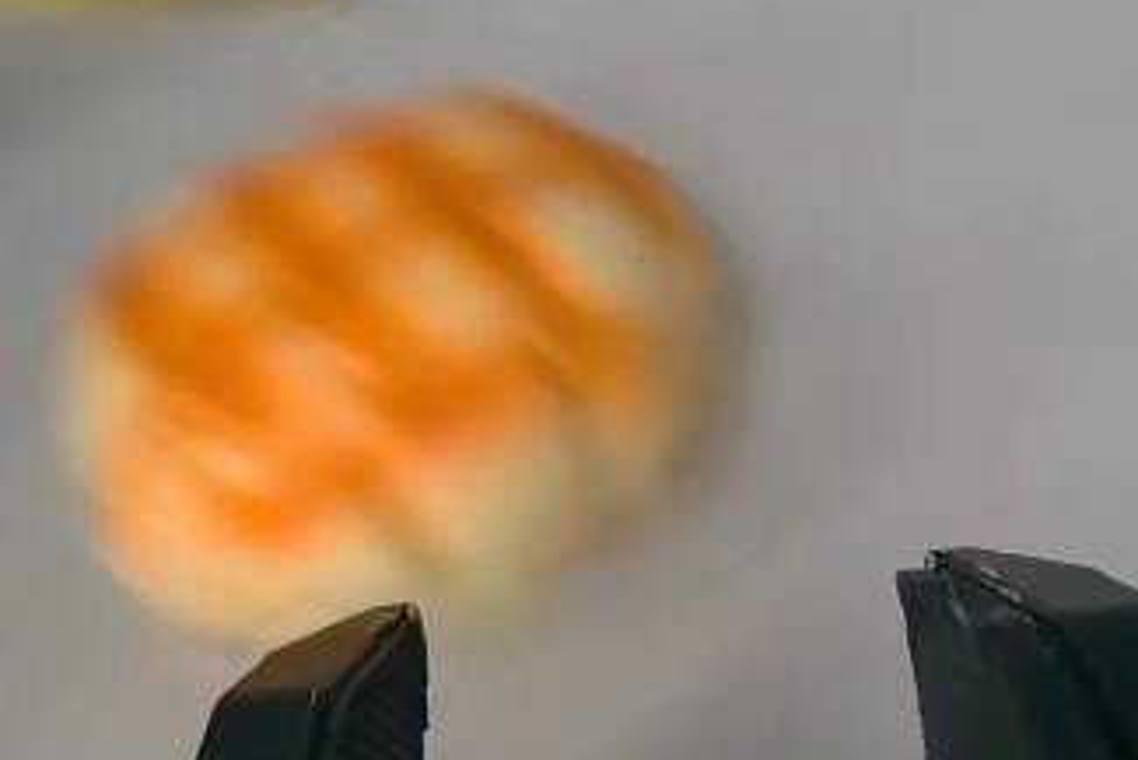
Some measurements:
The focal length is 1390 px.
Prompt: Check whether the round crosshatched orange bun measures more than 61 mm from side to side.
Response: Yep.

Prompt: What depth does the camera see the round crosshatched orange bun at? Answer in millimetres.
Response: 170 mm.

